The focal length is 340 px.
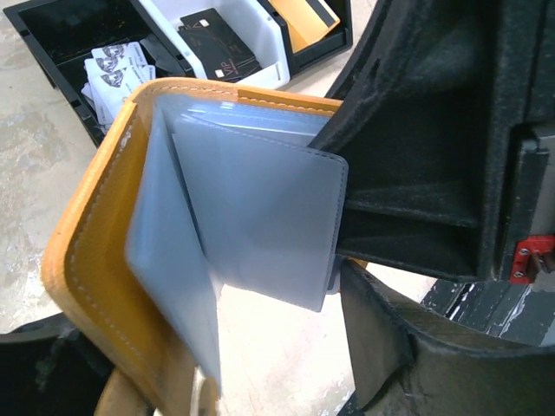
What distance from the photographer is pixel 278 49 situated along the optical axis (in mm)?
408

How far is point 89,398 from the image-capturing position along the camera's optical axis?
7.2cm

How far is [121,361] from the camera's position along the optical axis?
77 mm

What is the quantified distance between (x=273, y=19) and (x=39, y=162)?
309 millimetres

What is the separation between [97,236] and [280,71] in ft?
1.305

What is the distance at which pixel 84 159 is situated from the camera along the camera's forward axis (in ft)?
1.228

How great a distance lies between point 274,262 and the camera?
5.20 inches

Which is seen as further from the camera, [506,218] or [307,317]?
[307,317]

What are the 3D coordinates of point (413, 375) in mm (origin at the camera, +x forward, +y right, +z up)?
(69, 27, -34)

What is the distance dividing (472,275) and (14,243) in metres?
0.400

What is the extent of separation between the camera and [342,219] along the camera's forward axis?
11.0 cm

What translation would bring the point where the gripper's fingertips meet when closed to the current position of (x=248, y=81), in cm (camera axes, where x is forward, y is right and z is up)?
(25.3, -3.2, 18.0)

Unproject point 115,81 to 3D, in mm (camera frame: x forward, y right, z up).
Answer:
(381, -190, 147)

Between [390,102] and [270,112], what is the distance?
38mm

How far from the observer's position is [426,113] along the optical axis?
3.00 inches

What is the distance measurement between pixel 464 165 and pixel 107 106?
0.389 meters

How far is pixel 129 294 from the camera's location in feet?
0.275

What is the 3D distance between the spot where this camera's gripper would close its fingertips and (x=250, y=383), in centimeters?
25.1

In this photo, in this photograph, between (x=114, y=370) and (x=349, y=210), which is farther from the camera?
(x=349, y=210)

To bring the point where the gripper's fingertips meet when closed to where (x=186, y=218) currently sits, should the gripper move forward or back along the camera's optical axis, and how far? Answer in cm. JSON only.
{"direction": "back", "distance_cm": 3.7}

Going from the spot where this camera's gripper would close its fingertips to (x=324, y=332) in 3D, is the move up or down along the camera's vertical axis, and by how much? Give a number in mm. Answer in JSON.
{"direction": "down", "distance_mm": 112}

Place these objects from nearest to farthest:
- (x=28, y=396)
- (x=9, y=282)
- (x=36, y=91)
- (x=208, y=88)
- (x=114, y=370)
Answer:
1. (x=28, y=396)
2. (x=114, y=370)
3. (x=208, y=88)
4. (x=9, y=282)
5. (x=36, y=91)

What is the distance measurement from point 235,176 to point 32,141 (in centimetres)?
37.3

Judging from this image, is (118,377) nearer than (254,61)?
Yes

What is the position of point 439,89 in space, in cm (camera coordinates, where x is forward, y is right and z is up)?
(6.6, 3.1, 2.4)

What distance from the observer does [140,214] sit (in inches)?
3.17

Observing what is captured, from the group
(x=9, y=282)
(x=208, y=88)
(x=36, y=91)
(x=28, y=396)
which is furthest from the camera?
(x=36, y=91)
